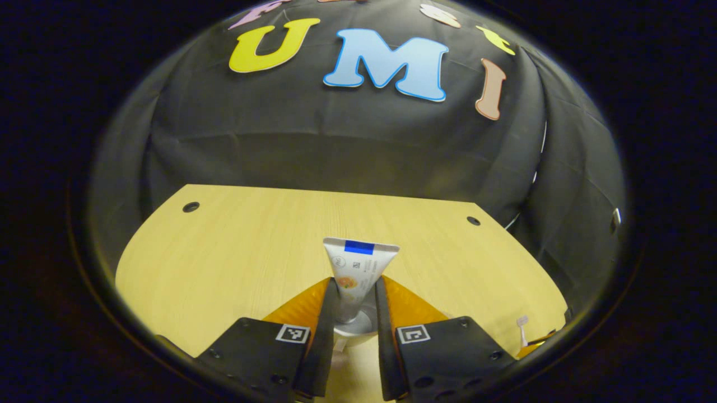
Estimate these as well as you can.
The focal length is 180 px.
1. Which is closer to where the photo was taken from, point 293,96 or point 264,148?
From the camera's viewpoint, the closer of point 293,96 and point 264,148 is point 293,96.
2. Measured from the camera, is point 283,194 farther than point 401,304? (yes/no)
yes
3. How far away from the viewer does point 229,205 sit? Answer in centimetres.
Judging by eye, point 229,205 is 44.8cm from the camera.
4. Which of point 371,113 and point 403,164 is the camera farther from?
Depth comparison of point 371,113 and point 403,164: the farther is point 403,164.
